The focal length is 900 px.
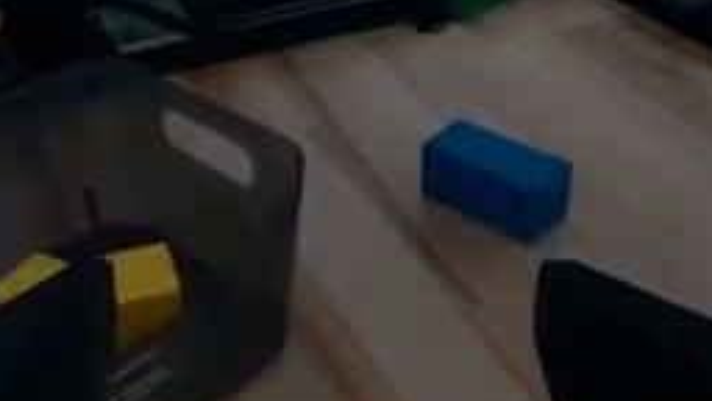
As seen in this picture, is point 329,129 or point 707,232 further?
point 329,129

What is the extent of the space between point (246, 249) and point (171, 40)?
0.792 feet

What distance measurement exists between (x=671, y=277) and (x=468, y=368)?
102 millimetres

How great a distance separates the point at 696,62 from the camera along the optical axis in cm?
54.2

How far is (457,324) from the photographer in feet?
1.205

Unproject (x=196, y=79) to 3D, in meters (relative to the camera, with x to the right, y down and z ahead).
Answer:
(-0.097, -0.073, 0.535)

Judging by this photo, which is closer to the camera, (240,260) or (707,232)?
(240,260)

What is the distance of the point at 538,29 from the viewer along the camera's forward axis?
1.918 ft

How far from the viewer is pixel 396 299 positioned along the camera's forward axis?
37.9cm

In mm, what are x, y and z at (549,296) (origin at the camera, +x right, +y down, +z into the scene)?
(22, 11, 107)

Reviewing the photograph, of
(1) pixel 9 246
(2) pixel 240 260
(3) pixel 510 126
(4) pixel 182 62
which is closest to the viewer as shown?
(2) pixel 240 260

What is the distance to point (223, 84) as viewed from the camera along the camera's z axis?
52.9cm

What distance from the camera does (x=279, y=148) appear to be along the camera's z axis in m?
0.328

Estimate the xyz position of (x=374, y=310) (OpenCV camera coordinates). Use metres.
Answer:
(0.006, 0.044, 0.373)

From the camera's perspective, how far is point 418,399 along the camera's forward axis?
0.335 m

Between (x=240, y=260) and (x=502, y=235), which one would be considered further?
(x=502, y=235)

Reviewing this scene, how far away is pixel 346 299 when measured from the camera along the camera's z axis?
379 mm

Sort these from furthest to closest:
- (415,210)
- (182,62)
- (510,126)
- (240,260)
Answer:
(182,62) → (510,126) → (415,210) → (240,260)

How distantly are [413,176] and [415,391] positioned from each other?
0.454 ft

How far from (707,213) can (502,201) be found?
0.319ft

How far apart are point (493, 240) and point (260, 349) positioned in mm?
123

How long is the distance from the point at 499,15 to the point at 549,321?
517mm

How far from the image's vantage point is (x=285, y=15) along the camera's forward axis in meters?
0.569
